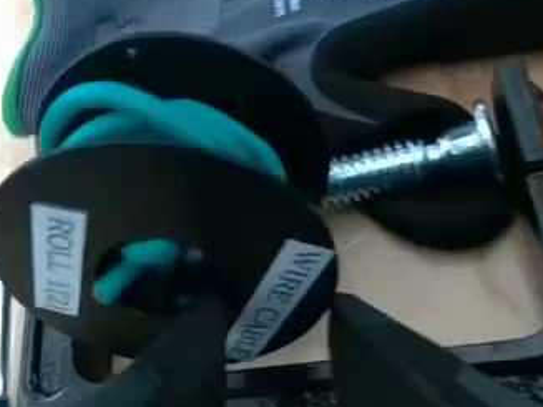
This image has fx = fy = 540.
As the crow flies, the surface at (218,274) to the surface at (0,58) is 17 cm.
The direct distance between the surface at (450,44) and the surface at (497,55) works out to 1 cm.
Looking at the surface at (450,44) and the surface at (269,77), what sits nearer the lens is the surface at (269,77).
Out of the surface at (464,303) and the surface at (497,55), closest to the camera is the surface at (464,303).
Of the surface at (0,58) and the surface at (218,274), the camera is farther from the surface at (0,58).
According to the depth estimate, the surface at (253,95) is 10 cm from the camera.
